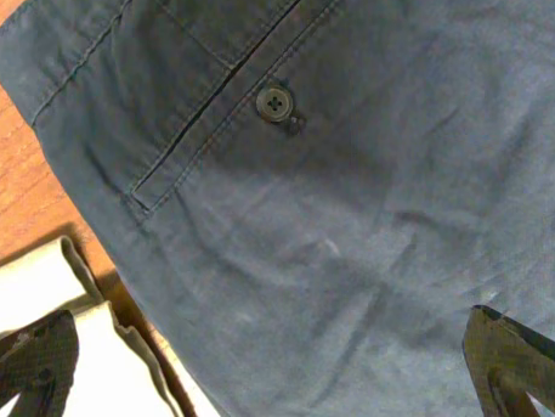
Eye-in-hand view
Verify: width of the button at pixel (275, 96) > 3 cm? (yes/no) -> no
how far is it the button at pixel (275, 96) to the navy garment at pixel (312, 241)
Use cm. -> around 6.3 cm
